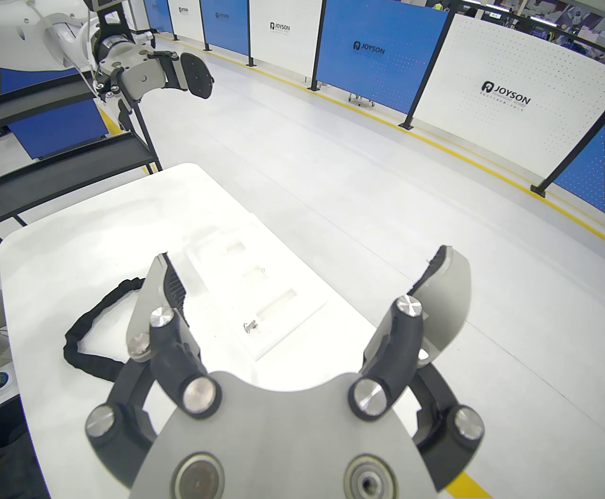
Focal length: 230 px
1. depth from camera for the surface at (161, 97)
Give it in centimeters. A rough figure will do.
250 centimeters
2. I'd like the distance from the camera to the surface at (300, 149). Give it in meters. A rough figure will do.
1.99 meters
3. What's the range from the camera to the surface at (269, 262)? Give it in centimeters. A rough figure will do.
53 centimeters
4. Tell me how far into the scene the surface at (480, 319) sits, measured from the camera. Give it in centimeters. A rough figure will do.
112 centimeters
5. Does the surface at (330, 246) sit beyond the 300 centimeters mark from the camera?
no
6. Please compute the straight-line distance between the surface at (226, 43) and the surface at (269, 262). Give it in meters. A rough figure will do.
4.36 meters
